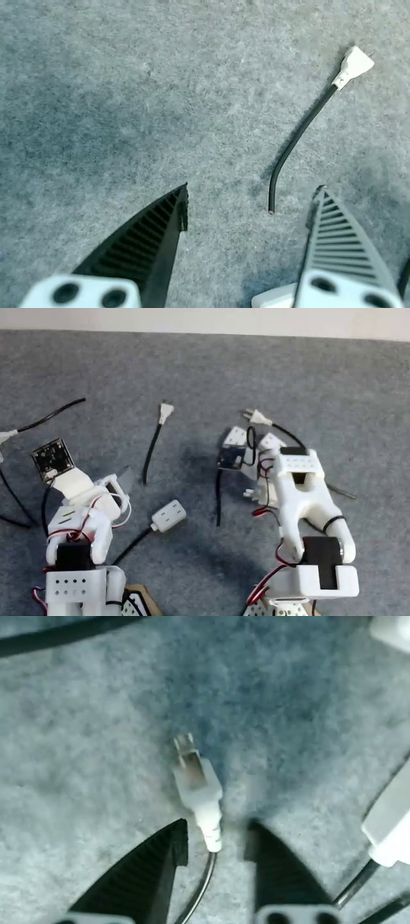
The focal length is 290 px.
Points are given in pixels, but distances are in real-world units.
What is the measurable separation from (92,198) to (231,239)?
0.128 m

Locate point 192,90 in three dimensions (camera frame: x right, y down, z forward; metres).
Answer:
(-0.012, -0.061, 0.282)

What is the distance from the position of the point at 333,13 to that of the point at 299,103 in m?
0.116

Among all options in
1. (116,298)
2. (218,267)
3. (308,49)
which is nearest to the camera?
(116,298)

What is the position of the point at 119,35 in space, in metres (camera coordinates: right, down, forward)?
(-0.084, -0.115, 0.285)

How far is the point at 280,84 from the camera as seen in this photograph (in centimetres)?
27.1

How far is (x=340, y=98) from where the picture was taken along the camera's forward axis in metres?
0.250

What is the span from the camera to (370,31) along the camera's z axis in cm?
28.3

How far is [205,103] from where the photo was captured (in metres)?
0.280

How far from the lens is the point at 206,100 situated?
0.281 m

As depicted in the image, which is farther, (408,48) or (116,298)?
(408,48)

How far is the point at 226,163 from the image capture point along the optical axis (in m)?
0.246

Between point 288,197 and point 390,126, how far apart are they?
0.098 m

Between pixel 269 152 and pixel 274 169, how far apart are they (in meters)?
0.018

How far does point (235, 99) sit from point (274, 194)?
10.3 centimetres

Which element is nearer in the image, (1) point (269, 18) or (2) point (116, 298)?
(2) point (116, 298)

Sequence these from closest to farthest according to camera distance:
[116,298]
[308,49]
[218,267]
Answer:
1. [116,298]
2. [218,267]
3. [308,49]

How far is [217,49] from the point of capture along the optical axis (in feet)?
0.941

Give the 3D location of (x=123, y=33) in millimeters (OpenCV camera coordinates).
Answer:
(-80, -117, 286)

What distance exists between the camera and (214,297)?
197 mm

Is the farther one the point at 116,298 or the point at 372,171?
the point at 372,171

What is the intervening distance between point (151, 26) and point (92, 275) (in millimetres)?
263

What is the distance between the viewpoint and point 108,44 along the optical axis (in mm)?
283
